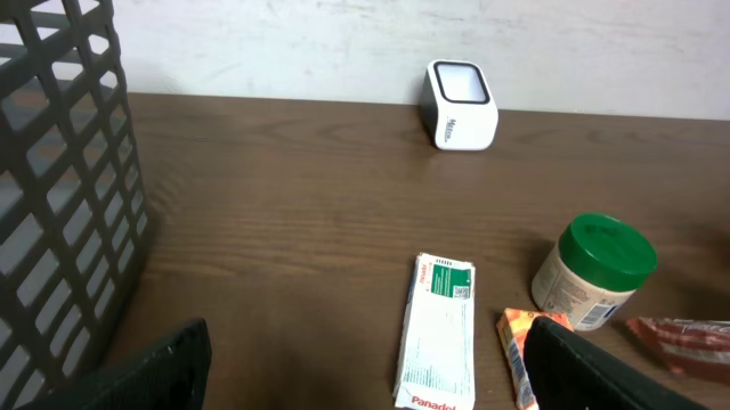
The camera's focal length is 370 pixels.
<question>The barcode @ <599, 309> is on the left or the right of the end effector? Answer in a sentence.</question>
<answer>Compared with the jaws, the barcode @ <599, 309> is off to the right.</answer>
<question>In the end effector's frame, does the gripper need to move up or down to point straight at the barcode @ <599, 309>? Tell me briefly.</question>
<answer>Shift down.</answer>
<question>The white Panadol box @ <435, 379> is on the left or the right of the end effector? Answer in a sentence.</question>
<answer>Compared with the jaws, the white Panadol box @ <435, 379> is off to the right.</answer>
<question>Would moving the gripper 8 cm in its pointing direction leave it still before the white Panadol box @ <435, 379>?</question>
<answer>Yes.</answer>
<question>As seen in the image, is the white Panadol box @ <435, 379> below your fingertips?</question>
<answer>Yes.</answer>
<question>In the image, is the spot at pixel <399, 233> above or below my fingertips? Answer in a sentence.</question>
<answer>In the image, the spot at pixel <399, 233> is above the fingertips.</answer>
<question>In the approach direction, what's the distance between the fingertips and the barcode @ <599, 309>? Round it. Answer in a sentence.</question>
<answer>The approach depth from the fingertips to the barcode @ <599, 309> is about 0.16 m.</answer>
